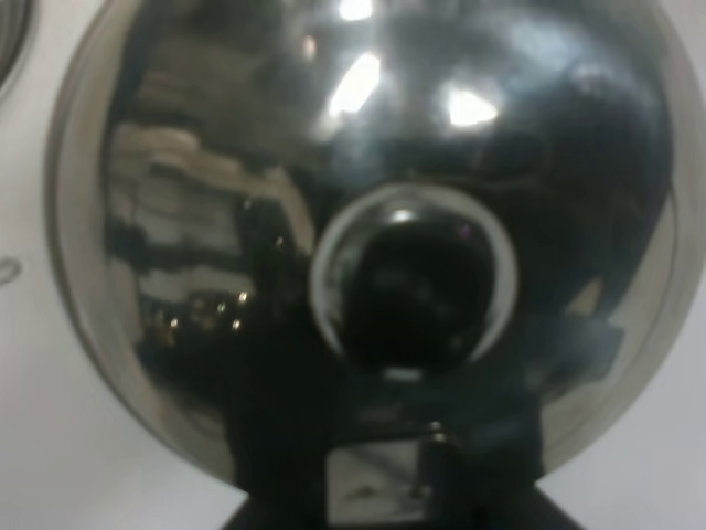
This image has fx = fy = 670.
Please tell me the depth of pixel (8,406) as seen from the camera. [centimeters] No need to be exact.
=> 22
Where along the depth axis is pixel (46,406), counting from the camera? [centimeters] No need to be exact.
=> 23
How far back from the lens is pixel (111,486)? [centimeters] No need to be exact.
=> 26
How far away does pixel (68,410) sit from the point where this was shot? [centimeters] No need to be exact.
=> 23
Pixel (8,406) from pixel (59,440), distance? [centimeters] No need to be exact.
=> 3
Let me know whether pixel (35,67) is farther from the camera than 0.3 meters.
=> no
